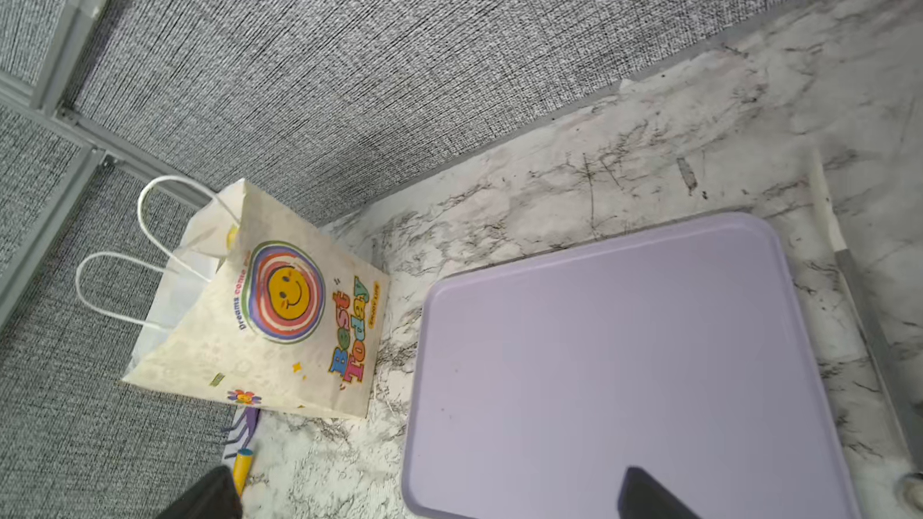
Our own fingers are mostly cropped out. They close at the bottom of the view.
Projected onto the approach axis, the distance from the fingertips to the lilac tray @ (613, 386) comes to 21.5 cm.
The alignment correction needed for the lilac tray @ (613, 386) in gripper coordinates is 17.3 cm right and 16.6 cm down.
